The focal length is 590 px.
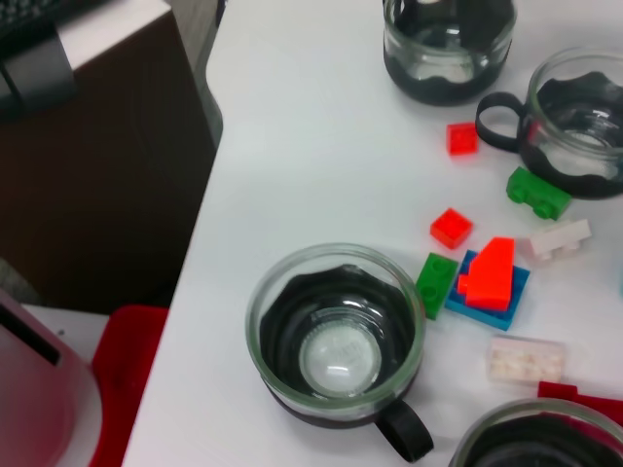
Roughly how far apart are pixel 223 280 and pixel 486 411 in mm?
145

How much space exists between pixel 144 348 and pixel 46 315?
17.5 cm

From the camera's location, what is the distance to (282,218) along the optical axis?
1.092 feet

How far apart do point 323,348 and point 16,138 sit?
0.593 metres

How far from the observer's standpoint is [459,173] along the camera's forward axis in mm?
339

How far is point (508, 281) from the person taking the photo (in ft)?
0.896

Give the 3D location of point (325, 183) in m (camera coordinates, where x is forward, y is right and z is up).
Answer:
(0.344, 0.005, 0.031)

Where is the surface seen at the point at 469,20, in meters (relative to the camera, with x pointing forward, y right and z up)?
(0.367, 0.094, 0.134)

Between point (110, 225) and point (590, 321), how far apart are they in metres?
0.781

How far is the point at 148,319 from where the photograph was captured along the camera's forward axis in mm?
780

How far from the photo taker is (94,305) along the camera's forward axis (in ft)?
3.315

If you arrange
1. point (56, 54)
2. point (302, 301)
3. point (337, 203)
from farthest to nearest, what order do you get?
point (56, 54), point (337, 203), point (302, 301)

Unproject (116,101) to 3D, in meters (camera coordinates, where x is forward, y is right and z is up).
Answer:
(0.789, -0.267, 0.180)

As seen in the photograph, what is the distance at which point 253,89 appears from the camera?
39.2 cm

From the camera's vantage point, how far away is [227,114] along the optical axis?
0.382 meters

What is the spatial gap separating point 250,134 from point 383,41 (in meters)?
0.100

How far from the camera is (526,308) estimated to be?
0.953ft

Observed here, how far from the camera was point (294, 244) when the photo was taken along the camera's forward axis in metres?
0.323

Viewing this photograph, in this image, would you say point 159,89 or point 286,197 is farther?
point 159,89

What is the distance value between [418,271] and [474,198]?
0.057 metres

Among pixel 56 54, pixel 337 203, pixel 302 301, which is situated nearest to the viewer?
pixel 302 301

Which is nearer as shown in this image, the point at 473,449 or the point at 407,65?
the point at 473,449

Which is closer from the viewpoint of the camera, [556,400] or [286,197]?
[556,400]
